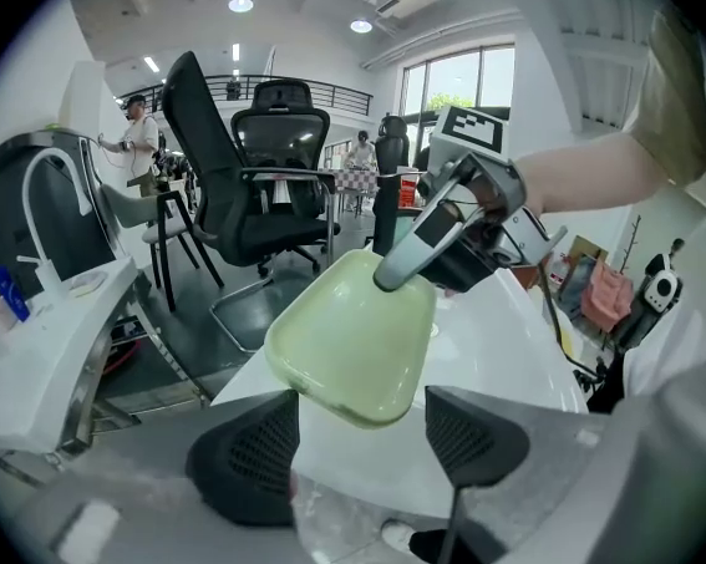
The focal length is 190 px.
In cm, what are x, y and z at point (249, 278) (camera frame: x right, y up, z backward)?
(-70.9, 3.2, -120.1)

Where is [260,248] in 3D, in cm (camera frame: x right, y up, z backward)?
(-28.4, 10.6, -54.7)

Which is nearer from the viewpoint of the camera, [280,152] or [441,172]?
[441,172]

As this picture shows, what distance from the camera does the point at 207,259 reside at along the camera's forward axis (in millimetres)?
975

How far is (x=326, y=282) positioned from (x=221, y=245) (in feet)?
1.681

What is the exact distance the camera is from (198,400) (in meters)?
0.528

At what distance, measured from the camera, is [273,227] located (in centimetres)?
69.8

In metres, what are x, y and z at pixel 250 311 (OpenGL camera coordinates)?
(-0.536, -0.152, -0.910)

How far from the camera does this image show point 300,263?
143.8 centimetres

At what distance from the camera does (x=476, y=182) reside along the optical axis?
4.88 inches

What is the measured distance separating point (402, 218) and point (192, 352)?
37.15 inches

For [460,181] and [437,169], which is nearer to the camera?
[460,181]

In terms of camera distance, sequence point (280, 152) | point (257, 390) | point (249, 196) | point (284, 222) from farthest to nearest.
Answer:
point (280, 152)
point (284, 222)
point (249, 196)
point (257, 390)

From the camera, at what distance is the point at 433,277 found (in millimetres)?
178

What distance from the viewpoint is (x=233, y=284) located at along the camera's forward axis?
112.0 cm

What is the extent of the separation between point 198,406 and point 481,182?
964 mm

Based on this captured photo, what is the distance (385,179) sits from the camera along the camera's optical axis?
290 millimetres

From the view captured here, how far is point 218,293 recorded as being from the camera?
1024mm

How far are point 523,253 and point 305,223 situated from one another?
76.2cm

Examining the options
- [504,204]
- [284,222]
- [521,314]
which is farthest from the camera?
[284,222]

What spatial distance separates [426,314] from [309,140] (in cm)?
113.0

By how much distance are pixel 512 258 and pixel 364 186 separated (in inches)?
96.73

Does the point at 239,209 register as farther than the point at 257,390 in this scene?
Yes
